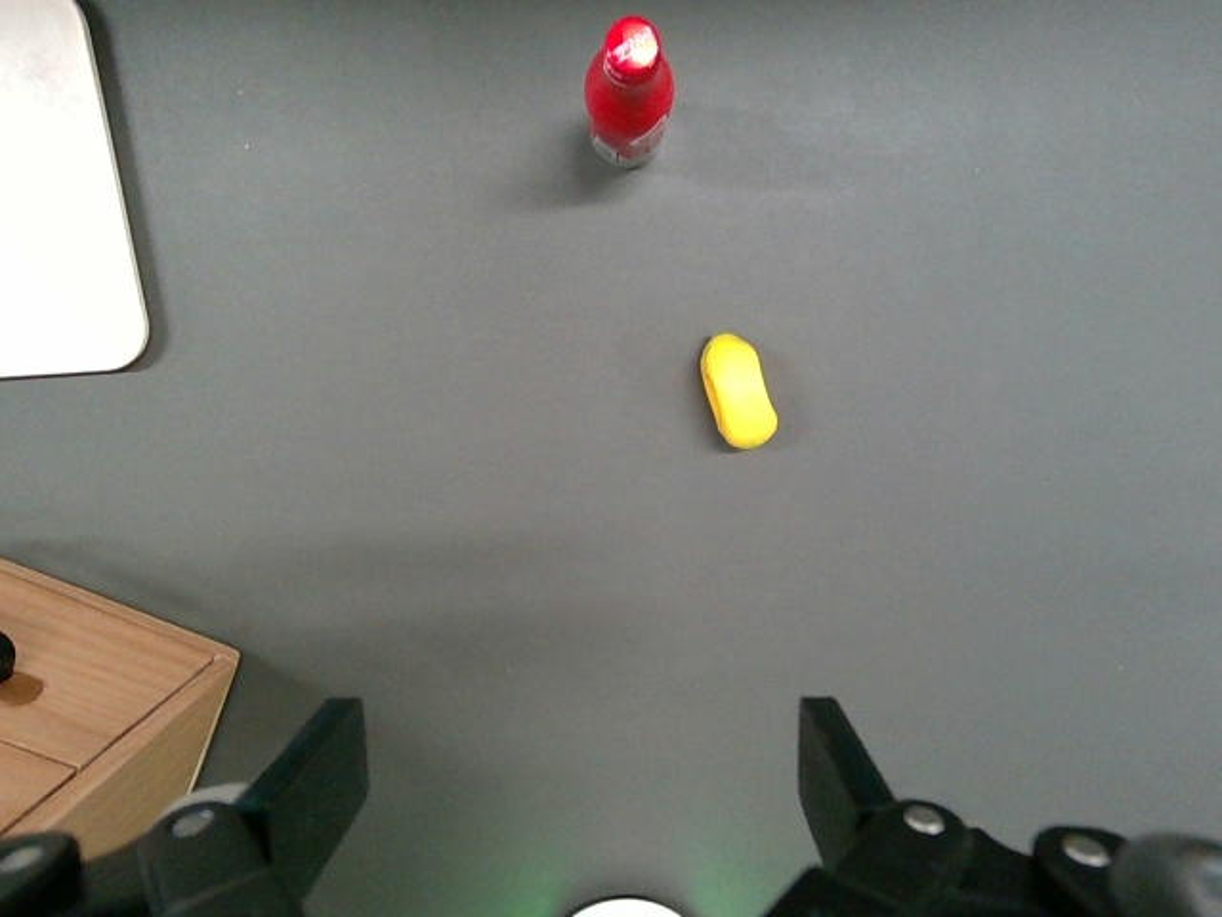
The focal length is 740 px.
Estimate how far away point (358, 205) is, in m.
0.53
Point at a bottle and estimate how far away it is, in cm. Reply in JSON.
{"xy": [631, 81], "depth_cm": 36.3}
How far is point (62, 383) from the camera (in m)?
0.55
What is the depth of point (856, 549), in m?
0.59
